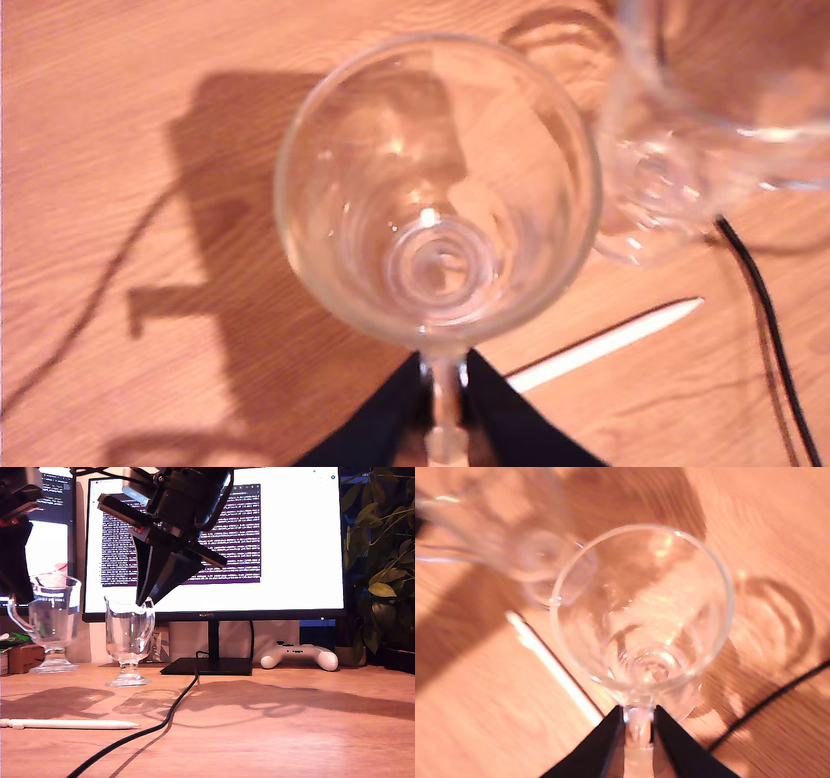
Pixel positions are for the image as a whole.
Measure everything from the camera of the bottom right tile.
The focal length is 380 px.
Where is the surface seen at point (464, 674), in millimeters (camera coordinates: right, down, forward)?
(-127, 43, 310)

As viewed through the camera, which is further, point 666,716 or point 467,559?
point 467,559

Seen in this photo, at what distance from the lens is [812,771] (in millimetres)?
233

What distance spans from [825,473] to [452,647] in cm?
30.8

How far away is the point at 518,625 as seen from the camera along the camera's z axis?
298 mm

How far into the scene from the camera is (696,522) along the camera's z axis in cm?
27.8

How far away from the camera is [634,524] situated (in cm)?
29.5

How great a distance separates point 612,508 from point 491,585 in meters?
0.116

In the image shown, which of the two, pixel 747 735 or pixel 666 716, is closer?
pixel 666 716

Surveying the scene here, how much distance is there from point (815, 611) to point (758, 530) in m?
0.068

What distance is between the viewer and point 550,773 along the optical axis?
0.086 metres

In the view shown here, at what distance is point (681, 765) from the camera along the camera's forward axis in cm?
8.8

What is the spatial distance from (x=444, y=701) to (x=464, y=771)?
0.058 meters

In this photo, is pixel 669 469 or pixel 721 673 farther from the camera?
pixel 669 469

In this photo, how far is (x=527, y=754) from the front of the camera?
285 millimetres

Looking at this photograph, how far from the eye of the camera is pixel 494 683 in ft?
0.988

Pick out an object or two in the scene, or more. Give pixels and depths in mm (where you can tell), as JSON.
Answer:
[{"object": "pen", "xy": [555, 665], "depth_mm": 287}, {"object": "cup", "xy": [642, 608]}]

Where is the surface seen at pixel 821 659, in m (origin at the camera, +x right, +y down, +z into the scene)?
(0.129, 0.024, 0.243)
